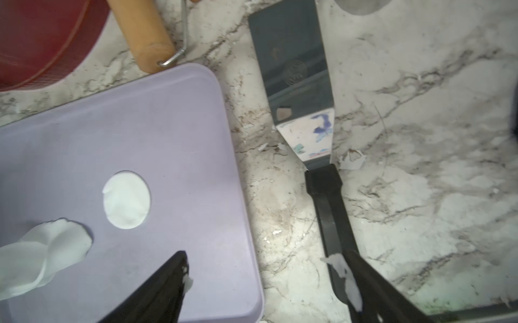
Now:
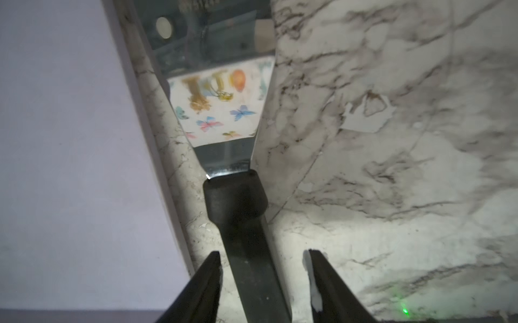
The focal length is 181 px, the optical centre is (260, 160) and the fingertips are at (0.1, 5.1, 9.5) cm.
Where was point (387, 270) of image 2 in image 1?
[396, 264]
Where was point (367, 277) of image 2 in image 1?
[383, 272]
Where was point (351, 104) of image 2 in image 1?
[342, 156]
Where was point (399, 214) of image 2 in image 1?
[389, 218]
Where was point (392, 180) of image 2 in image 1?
[377, 195]
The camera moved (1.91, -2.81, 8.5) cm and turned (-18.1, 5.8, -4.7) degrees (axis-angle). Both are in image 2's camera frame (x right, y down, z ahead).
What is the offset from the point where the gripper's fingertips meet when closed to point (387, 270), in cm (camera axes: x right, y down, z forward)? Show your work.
Same point in image 1: (396, 264)
Lens distortion: small
With the camera's turn undone = (396, 264) rotated by (18.1, -5.8, 4.7) degrees = (351, 202)
Disparity in y = 202 - 270 = -68 px
Pixels from centre = 202 - 160 = 42 px
Depth = (focal length × move down - pixels from centre × move ahead) / disparity = (181 × (-2.81) - 42 × 8.5) / (-68) = (-508.61 - 357) / (-68) = -865.61 / (-68) = 12.7 cm
Right of the camera ≈ 8.9 cm
Down from the camera ≈ 7.3 cm
Offset = (right, down, depth) - fingertips = (8.9, 7.3, 12.7) - (0.1, 5.1, 9.5) = (8.8, 2.2, 3.2) cm
Between the fingers? no
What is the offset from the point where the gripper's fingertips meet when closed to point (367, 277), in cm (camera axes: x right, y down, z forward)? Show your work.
Same point in image 1: (383, 272)
Lens distortion: small
With the camera's turn undone = (383, 272) rotated by (18.1, -5.8, 4.7) degrees = (339, 207)
Disparity in y = 207 - 277 = -70 px
Pixels from centre = 207 - 160 = 47 px
Depth = (focal length × move down - pixels from centre × move ahead) / disparity = (181 × (-2.81) - 47 × 8.5) / (-70) = (-508.61 - 399.5) / (-70) = -908.11 / (-70) = 13.0 cm
Right of the camera ≈ 7.7 cm
Down from the camera ≈ 7.9 cm
Offset = (right, down, depth) - fingertips = (7.7, 7.9, 13.0) - (0.1, 5.1, 9.5) = (7.6, 2.8, 3.5) cm
Between the fingers? no
